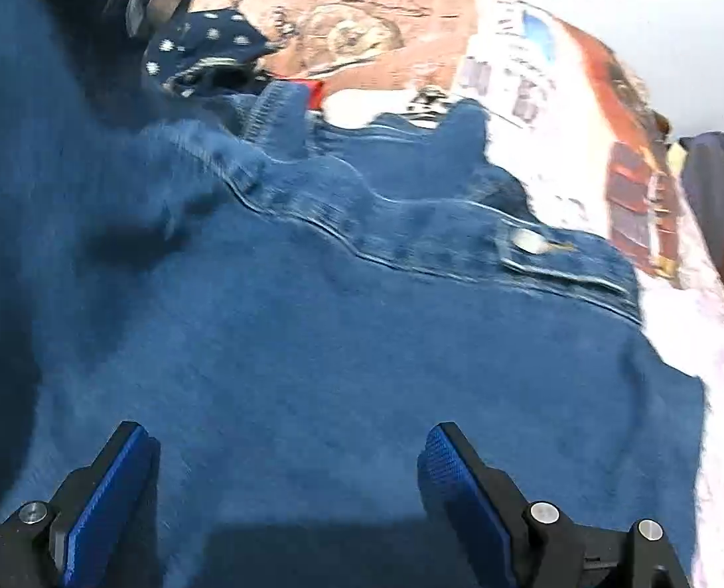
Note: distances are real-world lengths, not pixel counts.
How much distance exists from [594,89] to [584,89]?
0.096ft

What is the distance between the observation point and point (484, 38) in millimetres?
397

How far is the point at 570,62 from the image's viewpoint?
0.406 meters

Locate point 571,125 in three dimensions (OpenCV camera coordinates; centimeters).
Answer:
(23.2, -18.0, 37.2)

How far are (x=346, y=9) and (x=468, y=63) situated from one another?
203 mm

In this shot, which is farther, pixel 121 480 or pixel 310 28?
pixel 310 28

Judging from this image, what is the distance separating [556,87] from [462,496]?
0.447m

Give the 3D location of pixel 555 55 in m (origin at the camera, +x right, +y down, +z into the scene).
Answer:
(0.249, -0.288, 0.397)

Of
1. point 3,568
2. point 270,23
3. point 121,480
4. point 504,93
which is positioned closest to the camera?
point 3,568

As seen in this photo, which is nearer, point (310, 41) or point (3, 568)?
point (3, 568)

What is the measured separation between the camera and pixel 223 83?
0.256 m

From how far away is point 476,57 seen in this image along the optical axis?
36.8 centimetres

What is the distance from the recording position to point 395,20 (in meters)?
0.457

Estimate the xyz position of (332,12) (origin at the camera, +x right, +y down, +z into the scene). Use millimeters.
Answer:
(-19, -361, 436)

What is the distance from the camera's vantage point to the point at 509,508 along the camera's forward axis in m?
0.076

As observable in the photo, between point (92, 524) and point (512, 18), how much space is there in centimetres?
64.3

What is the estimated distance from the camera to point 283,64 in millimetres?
432

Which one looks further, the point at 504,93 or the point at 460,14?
the point at 460,14

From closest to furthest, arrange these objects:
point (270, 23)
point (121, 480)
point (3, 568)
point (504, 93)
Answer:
point (3, 568) → point (121, 480) → point (504, 93) → point (270, 23)

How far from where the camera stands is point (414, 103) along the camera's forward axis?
1.114 ft

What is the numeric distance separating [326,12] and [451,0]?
0.202 metres

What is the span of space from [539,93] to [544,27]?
0.587ft

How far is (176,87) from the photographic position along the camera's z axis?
0.779ft
